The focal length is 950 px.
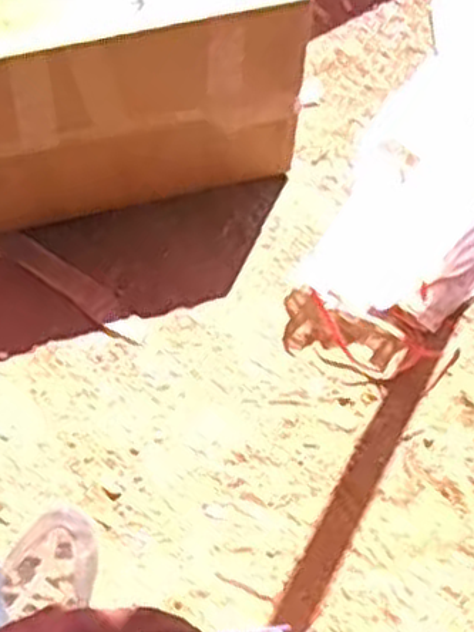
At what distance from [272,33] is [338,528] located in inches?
21.89

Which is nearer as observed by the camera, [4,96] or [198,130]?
[4,96]

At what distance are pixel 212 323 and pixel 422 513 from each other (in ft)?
1.07

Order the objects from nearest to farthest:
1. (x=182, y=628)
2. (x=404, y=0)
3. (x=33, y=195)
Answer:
(x=182, y=628) → (x=33, y=195) → (x=404, y=0)

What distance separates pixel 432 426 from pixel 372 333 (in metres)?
0.13

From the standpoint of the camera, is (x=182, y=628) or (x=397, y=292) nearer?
(x=182, y=628)

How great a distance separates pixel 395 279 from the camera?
3.771 ft

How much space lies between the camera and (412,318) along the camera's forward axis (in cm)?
112.5

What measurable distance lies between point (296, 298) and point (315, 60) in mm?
436

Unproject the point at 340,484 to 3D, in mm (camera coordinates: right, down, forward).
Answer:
(111, 181, 1023)

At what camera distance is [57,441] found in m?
1.05

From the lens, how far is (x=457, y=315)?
1.13 meters

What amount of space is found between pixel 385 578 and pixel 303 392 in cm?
22.6

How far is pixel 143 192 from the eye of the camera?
1.21 m

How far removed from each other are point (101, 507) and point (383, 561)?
0.30 metres

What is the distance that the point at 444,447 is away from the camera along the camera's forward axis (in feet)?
3.44

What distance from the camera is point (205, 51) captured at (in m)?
1.10

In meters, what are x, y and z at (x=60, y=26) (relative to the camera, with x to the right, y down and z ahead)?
(-0.193, -0.315, 1.050)

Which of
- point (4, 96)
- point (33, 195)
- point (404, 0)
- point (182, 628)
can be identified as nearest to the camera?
point (182, 628)

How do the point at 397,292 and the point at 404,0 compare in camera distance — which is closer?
the point at 397,292

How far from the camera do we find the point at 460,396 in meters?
1.08

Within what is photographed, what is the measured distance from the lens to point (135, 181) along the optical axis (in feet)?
3.93

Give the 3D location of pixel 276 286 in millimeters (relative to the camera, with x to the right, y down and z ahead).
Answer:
(48, -35, 1167)
